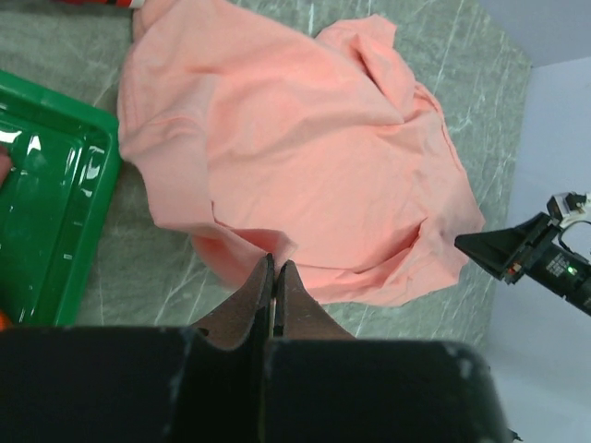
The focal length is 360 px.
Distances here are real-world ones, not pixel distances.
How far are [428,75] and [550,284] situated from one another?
346 millimetres

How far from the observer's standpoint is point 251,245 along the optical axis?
0.544 ft

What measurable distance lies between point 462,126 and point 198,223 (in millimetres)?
582

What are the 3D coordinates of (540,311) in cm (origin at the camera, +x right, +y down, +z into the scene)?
(53.9, 19.2, 78.1)

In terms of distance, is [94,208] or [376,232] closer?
[94,208]

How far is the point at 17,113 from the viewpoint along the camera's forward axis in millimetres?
233

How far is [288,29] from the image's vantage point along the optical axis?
33.9 cm

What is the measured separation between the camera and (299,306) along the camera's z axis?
0.307 feet

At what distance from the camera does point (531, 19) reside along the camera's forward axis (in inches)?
25.75

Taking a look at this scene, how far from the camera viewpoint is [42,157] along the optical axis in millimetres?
253

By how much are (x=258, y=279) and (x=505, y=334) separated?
2.973 feet

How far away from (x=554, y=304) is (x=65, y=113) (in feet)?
3.004

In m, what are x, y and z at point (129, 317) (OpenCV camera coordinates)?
(-0.142, 0.080, 0.310)

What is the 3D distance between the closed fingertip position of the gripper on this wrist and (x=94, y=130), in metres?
0.166

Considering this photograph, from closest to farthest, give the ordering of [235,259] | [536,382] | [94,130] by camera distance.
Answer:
[235,259], [94,130], [536,382]

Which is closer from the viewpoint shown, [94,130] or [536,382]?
[94,130]

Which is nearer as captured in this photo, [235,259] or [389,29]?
[235,259]

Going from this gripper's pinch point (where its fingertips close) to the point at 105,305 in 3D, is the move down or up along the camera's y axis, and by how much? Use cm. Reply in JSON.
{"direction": "down", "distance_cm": 4.9}

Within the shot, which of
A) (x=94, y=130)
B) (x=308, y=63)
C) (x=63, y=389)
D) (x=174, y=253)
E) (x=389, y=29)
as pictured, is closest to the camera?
(x=63, y=389)

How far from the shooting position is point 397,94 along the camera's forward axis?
46.5cm

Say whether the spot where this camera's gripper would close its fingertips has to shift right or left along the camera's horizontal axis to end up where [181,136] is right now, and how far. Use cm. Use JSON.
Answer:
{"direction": "left", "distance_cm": 6.7}

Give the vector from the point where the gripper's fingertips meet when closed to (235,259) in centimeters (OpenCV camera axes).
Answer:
(-2.3, 0.0, 2.8)

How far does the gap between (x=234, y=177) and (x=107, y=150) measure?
0.142 m

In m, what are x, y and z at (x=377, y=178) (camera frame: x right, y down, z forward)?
(0.115, -0.063, 0.499)

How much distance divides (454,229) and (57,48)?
0.629 meters

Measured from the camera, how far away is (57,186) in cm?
26.1

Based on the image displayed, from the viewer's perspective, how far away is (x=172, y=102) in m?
0.270
